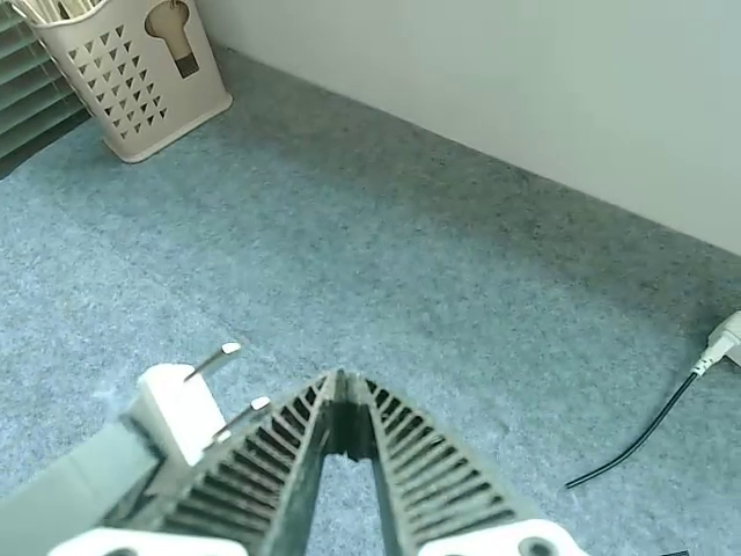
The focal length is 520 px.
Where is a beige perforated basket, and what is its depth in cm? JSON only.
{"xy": [134, 70], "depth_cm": 51.0}
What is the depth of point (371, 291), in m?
0.451
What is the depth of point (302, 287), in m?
0.459
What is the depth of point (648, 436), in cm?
36.2
